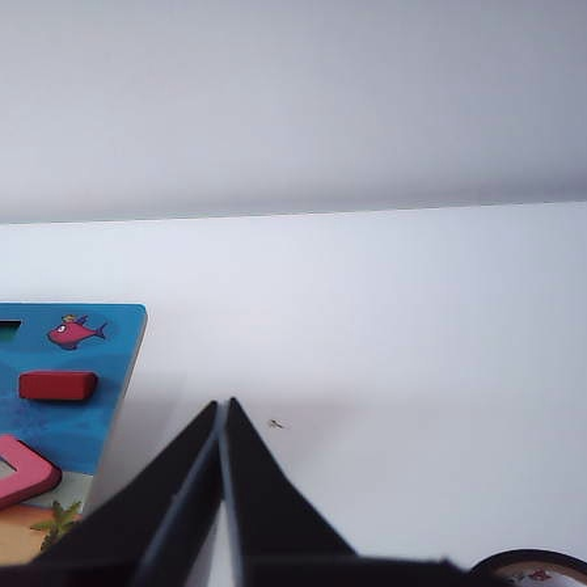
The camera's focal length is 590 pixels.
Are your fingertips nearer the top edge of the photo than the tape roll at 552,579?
yes
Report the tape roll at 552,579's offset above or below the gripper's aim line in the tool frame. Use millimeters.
down: 93 millimeters
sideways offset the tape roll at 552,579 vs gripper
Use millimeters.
right: 111 millimeters
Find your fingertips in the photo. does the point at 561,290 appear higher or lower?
higher
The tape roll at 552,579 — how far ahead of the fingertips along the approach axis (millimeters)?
37 millimeters
